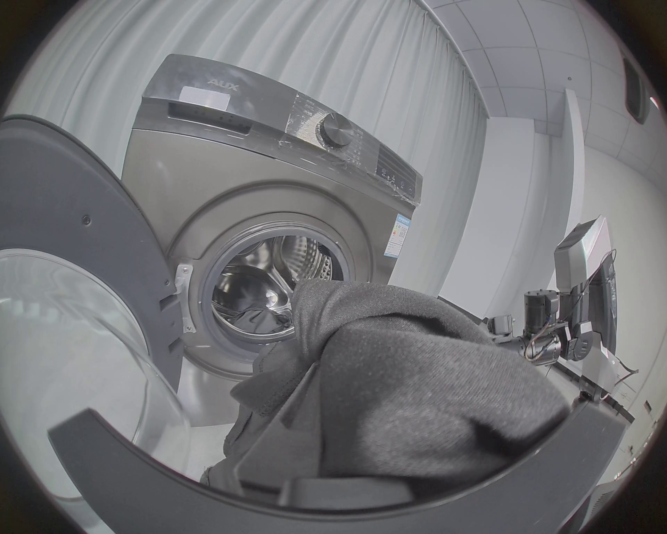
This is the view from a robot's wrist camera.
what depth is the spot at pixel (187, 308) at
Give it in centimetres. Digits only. 24.9
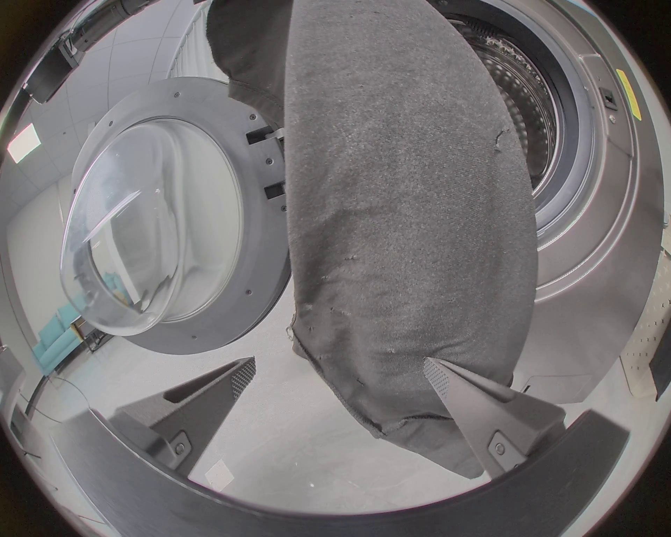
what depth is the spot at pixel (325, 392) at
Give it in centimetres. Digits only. 38.3
